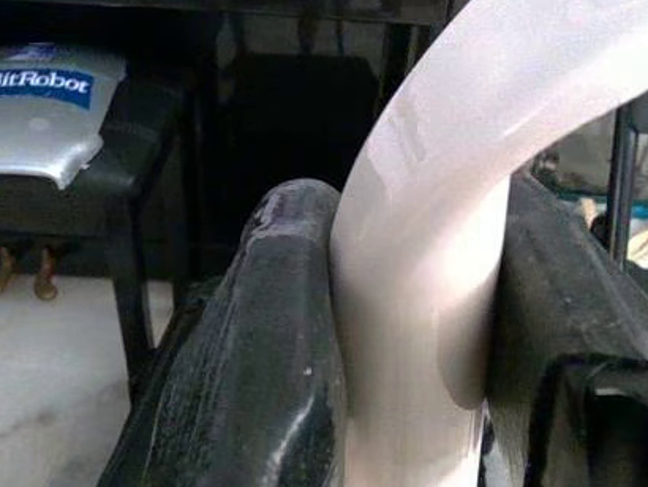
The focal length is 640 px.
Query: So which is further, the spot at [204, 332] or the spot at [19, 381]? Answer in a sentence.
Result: For the spot at [204, 332] versus the spot at [19, 381], the deeper object is the spot at [19, 381].
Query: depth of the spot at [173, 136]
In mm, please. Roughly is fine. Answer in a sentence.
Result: The estimated depth of the spot at [173, 136] from the camera is 810 millimetres.
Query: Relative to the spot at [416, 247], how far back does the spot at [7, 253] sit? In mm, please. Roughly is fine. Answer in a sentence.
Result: Depth-wise, the spot at [7, 253] exceeds the spot at [416, 247] by 1047 millimetres.
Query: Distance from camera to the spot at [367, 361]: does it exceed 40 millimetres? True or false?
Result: true
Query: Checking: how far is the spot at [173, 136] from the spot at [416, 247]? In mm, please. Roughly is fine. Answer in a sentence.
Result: A straight line from the spot at [173, 136] to the spot at [416, 247] would be 783 millimetres long.
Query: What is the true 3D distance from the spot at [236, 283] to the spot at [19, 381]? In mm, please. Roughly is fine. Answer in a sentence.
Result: Measured point to point, the spot at [236, 283] and the spot at [19, 381] are 1045 millimetres apart.
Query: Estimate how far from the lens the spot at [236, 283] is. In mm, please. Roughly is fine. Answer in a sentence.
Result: The camera sees the spot at [236, 283] at a depth of 69 millimetres.
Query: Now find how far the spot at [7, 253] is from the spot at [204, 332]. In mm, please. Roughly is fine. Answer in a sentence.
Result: The 3D distance between the spot at [204, 332] and the spot at [7, 253] comes to 1174 millimetres.
